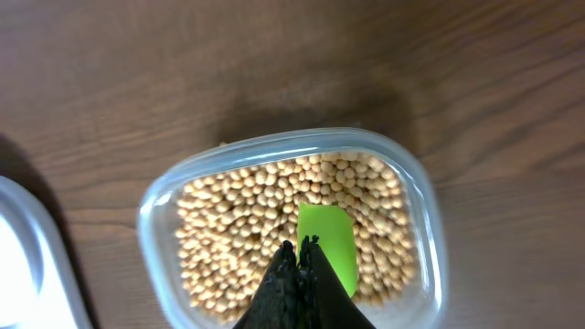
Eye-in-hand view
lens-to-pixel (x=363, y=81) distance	197 mm
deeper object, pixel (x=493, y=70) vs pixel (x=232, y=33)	pixel (x=232, y=33)
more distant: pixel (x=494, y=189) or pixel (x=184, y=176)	pixel (x=494, y=189)
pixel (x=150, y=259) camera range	172 mm
